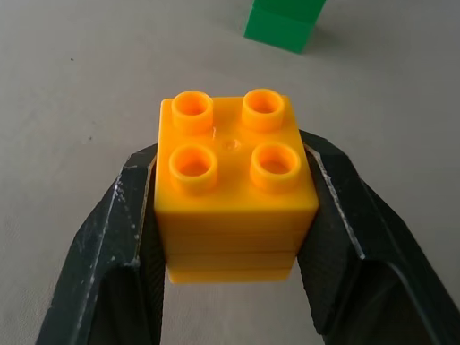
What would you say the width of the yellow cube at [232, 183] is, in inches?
Around 1.2in.

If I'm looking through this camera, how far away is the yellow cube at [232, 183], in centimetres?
Around 7.0cm.

